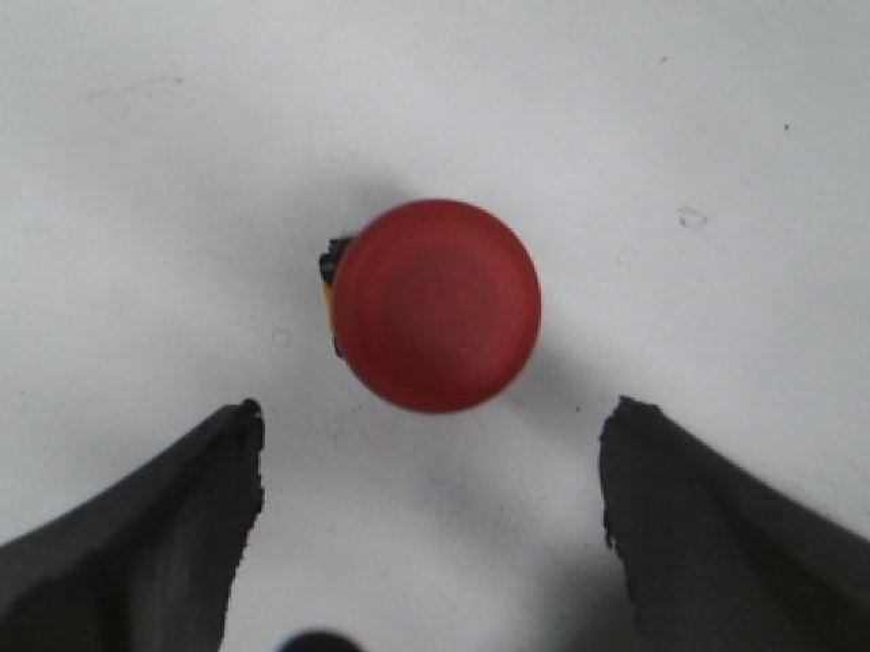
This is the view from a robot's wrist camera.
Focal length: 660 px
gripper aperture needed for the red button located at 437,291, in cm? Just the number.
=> 3.7
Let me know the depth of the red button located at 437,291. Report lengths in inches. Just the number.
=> 4.6
